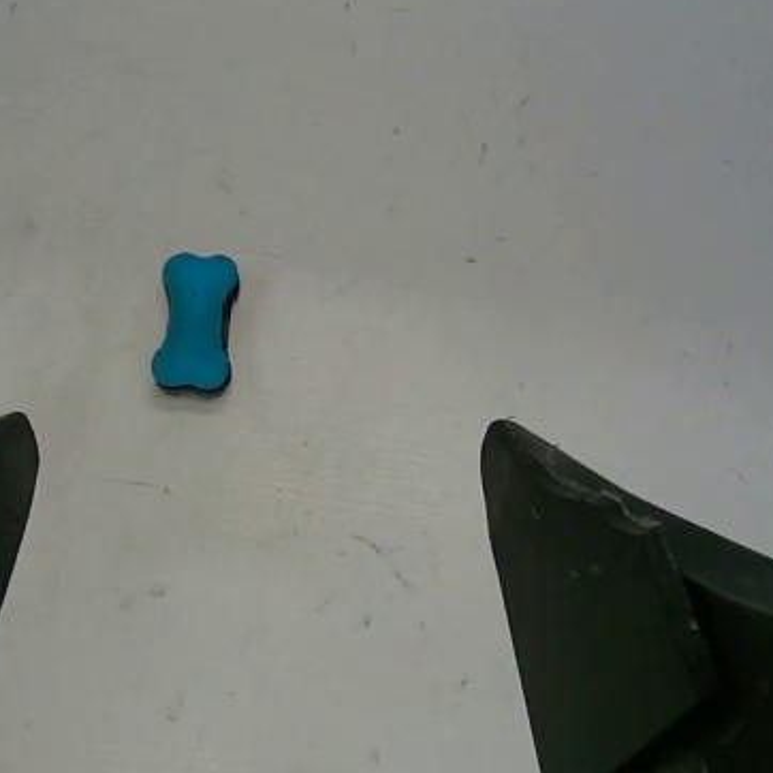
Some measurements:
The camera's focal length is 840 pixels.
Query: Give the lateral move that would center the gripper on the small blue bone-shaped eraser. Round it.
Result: 0.04 m to the left.
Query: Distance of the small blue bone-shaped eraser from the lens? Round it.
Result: ~0.43 m.
